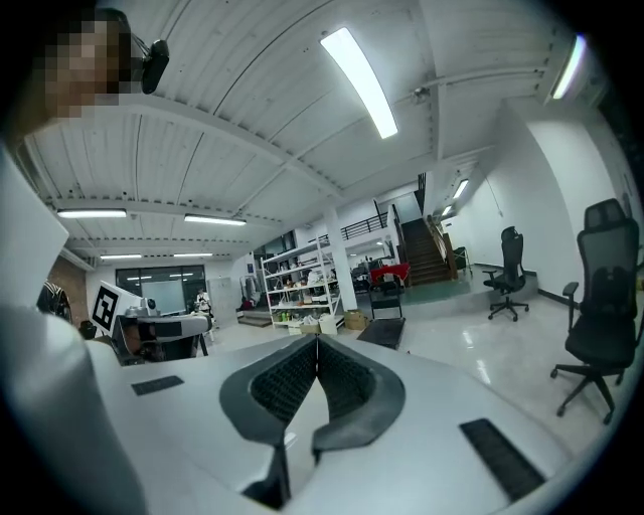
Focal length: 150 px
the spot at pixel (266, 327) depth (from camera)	4.10 m.
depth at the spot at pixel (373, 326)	2.28 m.
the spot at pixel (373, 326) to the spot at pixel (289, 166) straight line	2.71 m.
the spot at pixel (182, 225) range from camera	2.79 m.
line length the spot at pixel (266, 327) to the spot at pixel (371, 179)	4.60 m.
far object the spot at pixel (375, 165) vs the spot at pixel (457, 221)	The spot at pixel (457, 221).
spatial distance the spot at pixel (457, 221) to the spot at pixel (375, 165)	4.61 m.
